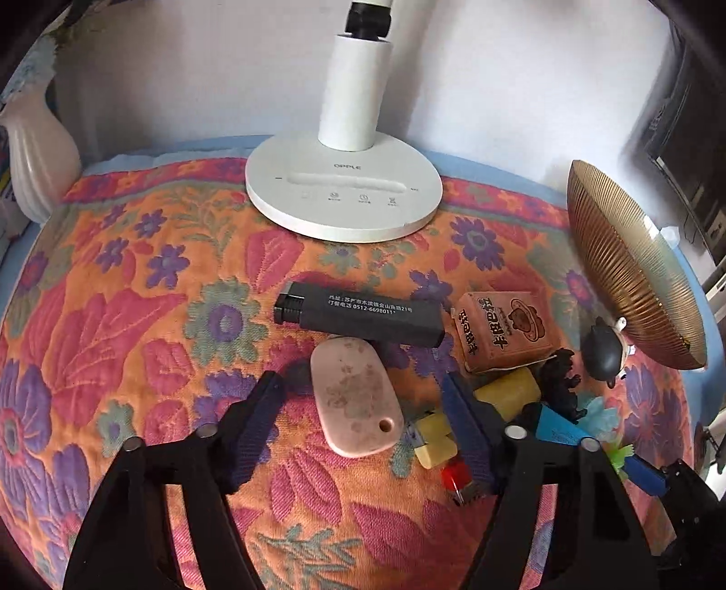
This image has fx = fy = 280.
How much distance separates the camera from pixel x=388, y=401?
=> 11.3 cm.
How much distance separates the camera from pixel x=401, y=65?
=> 20.6 cm.
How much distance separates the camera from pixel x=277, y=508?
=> 8.9 cm.
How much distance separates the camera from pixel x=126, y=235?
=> 14.0 cm.
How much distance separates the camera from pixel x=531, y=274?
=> 19.1 cm.
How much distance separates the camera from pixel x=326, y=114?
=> 18.8 cm.
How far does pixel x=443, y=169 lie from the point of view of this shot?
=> 24.6 cm.
